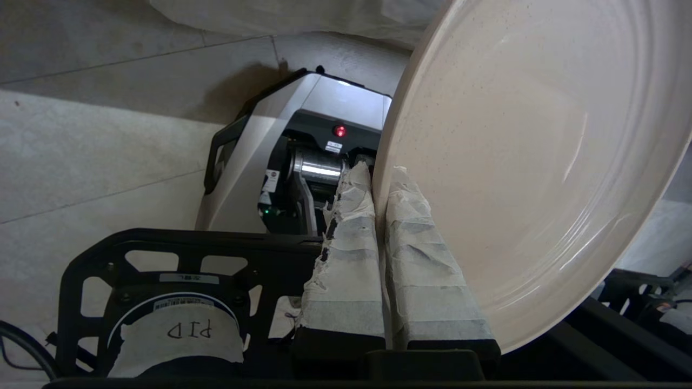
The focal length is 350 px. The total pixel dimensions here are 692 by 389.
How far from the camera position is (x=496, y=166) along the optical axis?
169 millimetres

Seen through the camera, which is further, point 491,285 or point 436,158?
point 491,285

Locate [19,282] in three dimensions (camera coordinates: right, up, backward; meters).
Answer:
(-0.982, -0.247, -1.048)

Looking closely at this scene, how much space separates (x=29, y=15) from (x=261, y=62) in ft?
1.709

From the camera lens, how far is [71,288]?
24.2cm

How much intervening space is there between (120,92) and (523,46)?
1.041 m

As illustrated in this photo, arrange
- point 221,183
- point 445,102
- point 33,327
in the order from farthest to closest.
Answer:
point 33,327, point 221,183, point 445,102

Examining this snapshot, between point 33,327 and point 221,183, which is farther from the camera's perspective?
point 33,327

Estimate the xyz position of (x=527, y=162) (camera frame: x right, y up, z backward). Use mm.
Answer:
(91, 19, -176)

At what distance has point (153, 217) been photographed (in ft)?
3.605

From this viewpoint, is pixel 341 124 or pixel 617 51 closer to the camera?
pixel 617 51

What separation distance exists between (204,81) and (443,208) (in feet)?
3.208

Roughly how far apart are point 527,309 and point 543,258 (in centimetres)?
3.0

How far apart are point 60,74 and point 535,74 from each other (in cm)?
108.5

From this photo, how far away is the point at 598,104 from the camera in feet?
0.581

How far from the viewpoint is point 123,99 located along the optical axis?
924mm

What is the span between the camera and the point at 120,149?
38.41 inches

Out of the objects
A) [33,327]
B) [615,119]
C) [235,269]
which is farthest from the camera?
[33,327]

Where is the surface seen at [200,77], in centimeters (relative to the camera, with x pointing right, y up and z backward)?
(-40.1, 33.8, -96.2)

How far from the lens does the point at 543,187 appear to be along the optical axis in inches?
7.26

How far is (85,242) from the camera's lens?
1.053 metres

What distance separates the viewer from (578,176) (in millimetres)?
190

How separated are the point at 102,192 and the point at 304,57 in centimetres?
70.5
